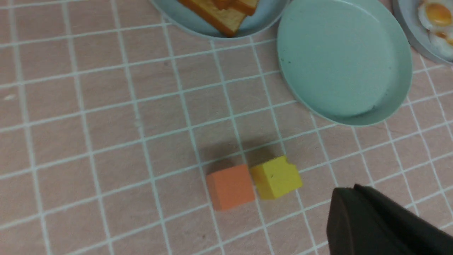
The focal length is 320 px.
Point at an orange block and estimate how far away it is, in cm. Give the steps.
Pixel: (230, 186)
Opposite edges: (210, 193), (251, 182)
Apparent span = √((251 - 210)² + (193 - 182)²) = 42 px
True span ≈ 4.1 cm
Distance from the camera = focal length · true span / apparent span = 320 · 4.1 / 42 = 31.2 cm
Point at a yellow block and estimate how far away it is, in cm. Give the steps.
Pixel: (276, 176)
Opposite edges: (256, 186), (296, 169)
Apparent span = √((296 - 256)² + (186 - 169)²) = 43 px
True span ≈ 4.3 cm
Distance from the camera = focal length · true span / apparent span = 320 · 4.3 / 43 = 32.0 cm
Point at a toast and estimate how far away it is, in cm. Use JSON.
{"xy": [225, 20], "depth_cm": 34.6}
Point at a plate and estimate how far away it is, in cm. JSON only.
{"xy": [345, 57], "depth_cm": 41.4}
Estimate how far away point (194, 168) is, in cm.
32.2
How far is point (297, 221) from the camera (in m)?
0.34
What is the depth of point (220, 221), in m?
0.32
